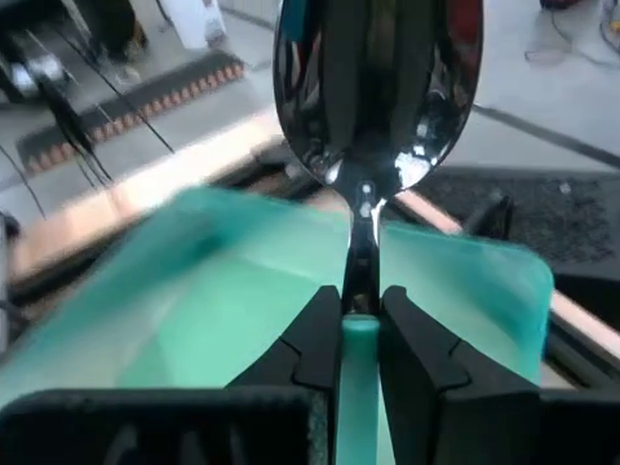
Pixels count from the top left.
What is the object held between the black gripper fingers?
It is a shiny metal spoon with a teal handle.
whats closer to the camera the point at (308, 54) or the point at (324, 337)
The point at (324, 337).
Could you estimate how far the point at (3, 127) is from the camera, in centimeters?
285.5 cm.
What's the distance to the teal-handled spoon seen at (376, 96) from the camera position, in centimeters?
11.4 cm.
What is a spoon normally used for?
It is normally used for eating, stirring or scooping food.
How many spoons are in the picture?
One spoon
